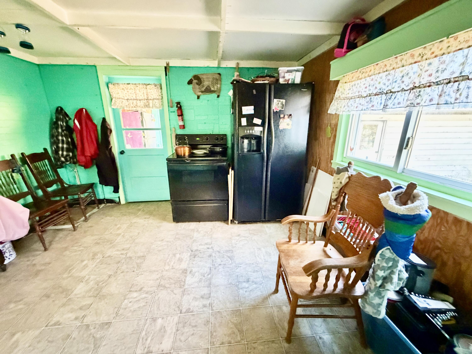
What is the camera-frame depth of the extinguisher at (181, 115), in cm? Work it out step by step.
Edge pixels: (178, 101), (182, 129)
Actual size parallel to the image plane ~ 42.2 cm
Size in pixels = sqrt((182 - 178)**2 + (129 - 101)**2) = 28 px
Focal length ~ 190 px
Depth = focal length * actual size / size in pixels = 190 * 42.2 / 28 = 286.4 cm
